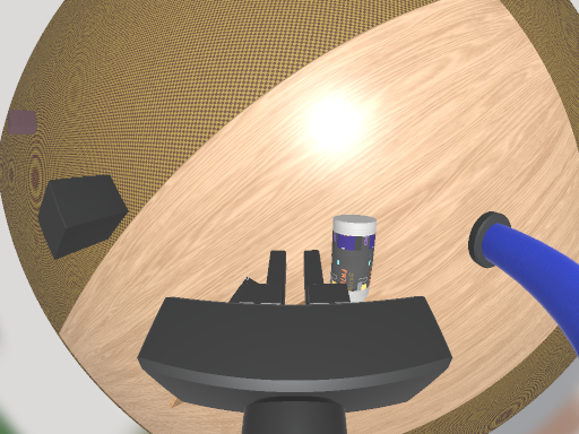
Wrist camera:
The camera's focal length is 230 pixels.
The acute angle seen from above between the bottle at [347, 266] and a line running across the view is 90°.
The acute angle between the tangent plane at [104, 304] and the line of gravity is 90°.
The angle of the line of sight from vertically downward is 13°.
